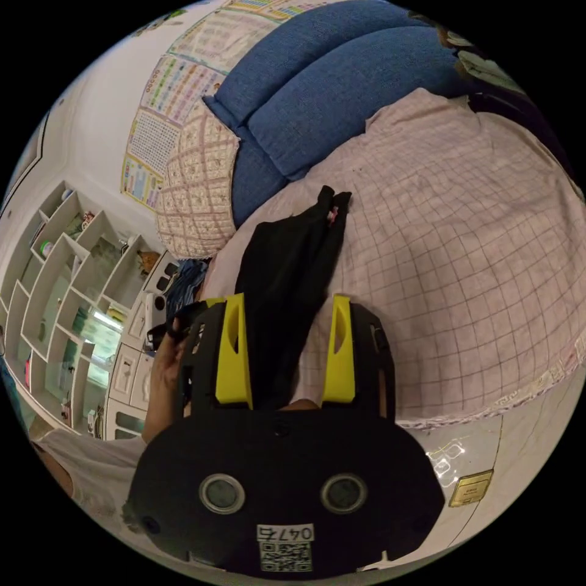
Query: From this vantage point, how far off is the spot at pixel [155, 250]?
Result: approx. 177 centimeters
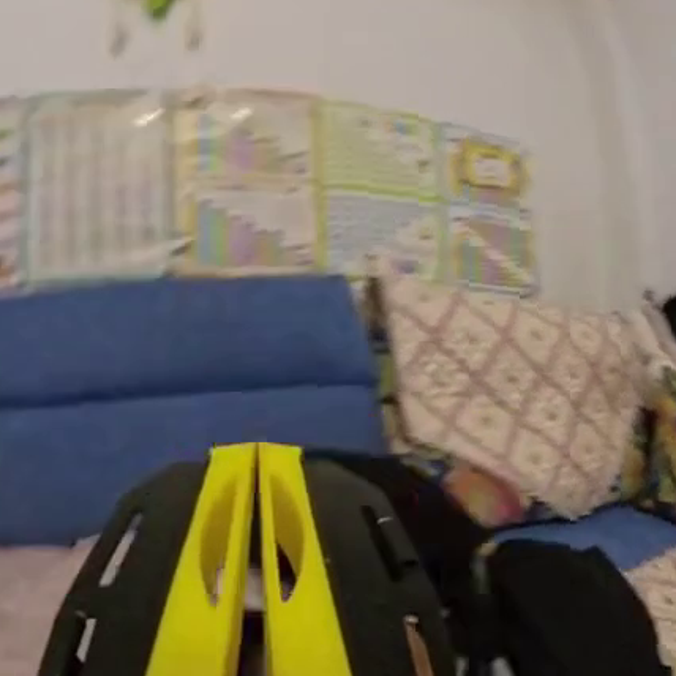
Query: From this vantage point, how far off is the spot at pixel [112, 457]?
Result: approx. 77 centimeters
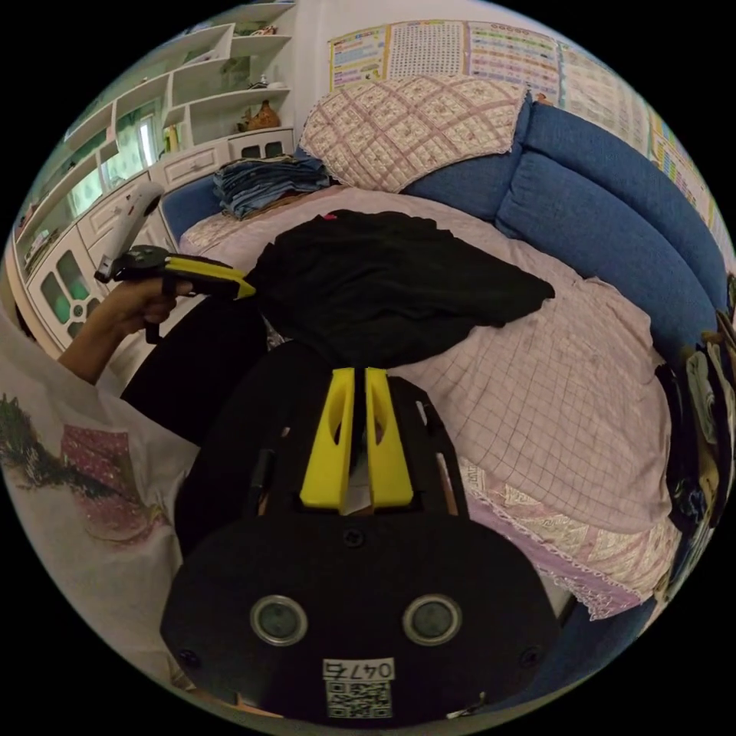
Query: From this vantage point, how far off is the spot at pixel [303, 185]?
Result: approx. 81 centimeters
